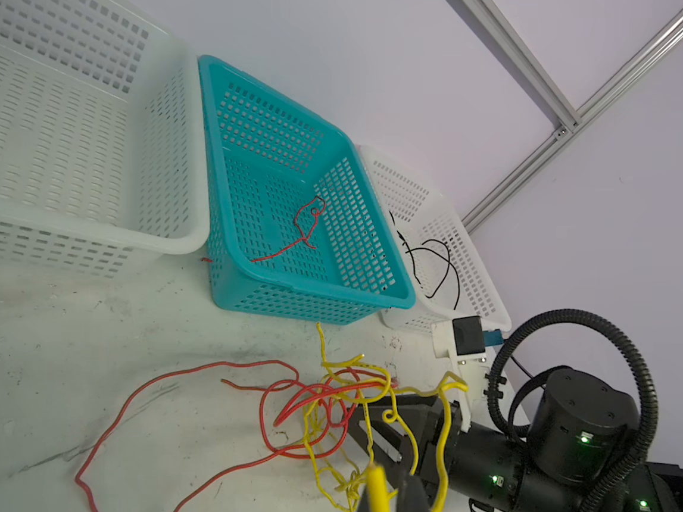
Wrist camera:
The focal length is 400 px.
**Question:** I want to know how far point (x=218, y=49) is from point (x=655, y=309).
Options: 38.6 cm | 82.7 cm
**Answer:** 82.7 cm

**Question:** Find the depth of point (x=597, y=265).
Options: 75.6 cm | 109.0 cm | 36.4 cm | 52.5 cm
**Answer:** 75.6 cm

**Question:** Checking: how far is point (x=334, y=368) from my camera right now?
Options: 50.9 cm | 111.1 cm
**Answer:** 50.9 cm

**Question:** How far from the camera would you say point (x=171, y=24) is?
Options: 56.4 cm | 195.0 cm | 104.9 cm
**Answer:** 56.4 cm

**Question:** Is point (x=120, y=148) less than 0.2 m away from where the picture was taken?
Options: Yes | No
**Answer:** No

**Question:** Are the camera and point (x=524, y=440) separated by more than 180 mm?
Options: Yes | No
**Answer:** Yes

